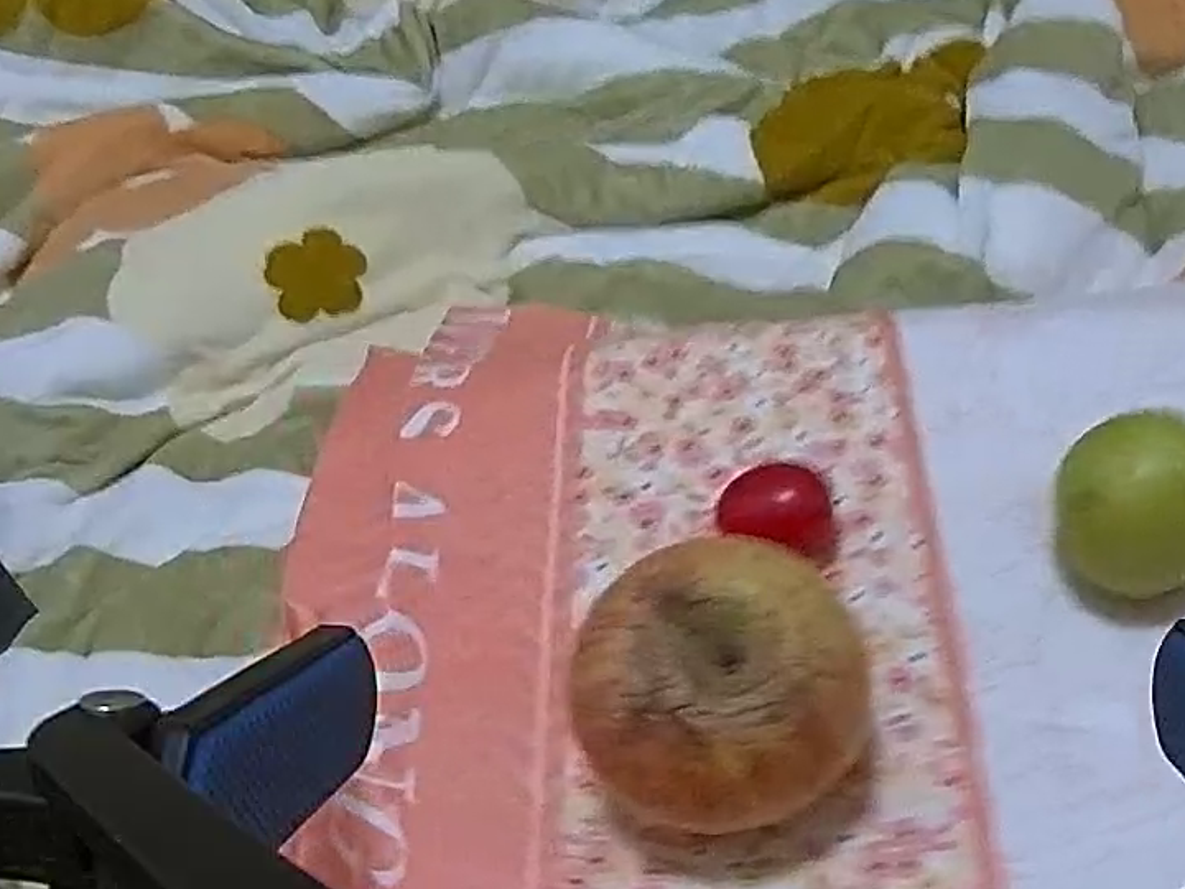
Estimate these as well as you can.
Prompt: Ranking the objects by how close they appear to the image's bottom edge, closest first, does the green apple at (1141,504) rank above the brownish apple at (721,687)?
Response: No

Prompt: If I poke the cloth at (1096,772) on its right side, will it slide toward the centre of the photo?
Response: Yes

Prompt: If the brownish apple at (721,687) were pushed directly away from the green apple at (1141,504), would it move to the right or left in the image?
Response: Left

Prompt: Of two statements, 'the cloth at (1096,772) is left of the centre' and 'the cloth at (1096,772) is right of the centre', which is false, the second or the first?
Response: The first

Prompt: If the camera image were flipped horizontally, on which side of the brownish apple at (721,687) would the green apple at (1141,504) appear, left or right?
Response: Left

